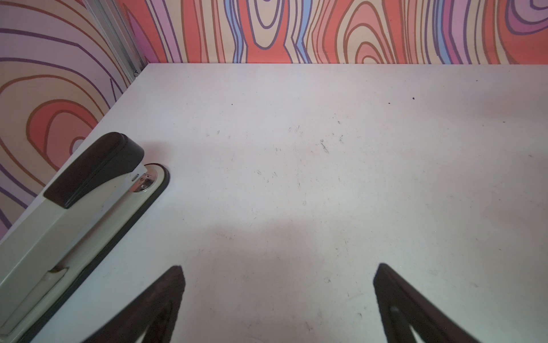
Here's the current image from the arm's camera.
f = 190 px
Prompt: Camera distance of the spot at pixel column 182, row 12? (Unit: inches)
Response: Close to 14 inches.

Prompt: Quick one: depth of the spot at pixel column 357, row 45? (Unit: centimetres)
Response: Looks like 38 centimetres.

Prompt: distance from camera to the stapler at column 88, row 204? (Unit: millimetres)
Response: I'd estimate 146 millimetres.

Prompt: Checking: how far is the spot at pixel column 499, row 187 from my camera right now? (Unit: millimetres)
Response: 202 millimetres from the camera.

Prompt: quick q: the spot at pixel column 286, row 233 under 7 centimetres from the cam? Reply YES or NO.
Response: NO

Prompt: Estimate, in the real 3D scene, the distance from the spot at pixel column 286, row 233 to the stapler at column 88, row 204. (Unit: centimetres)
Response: 16 centimetres

